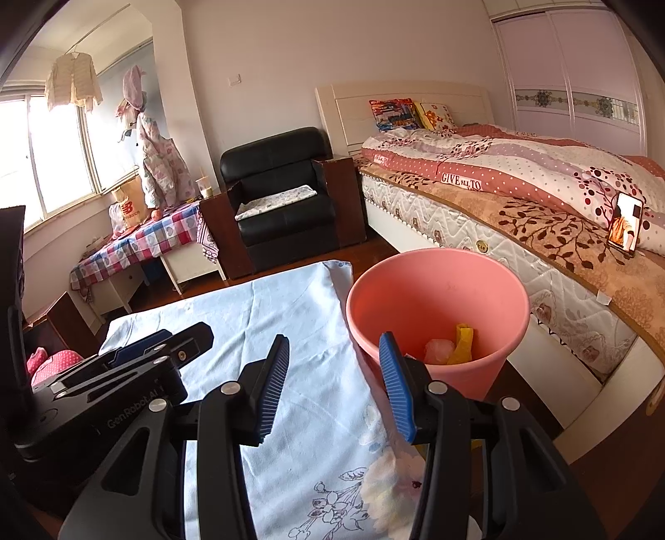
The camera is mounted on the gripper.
[request] Point to a pink bin, then give the depth in metres.
[reply] column 437, row 287, 0.389m
[request] Measure pixel column 241, row 350 to pixel column 484, row 342, straight line. Reply in plain English.
[reply] My estimate is 0.369m.
[request] what is the distance from camera to pixel column 405, row 116 minus the distance to pixel column 466, row 316
Reply in plain English.
[reply] I'd say 1.306m.
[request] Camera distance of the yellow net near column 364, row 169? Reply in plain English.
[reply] There isn't a yellow net in this view.
[request] From the camera, how far is the crumpled yellow wrapper? Reply in plain English.
[reply] Maybe 0.365m.
[request] How far does the camera sit from the pale pink wad? Reply in plain English.
[reply] Depth: 0.408m.
[request] Locate a bed with one point.
[reply] column 520, row 216
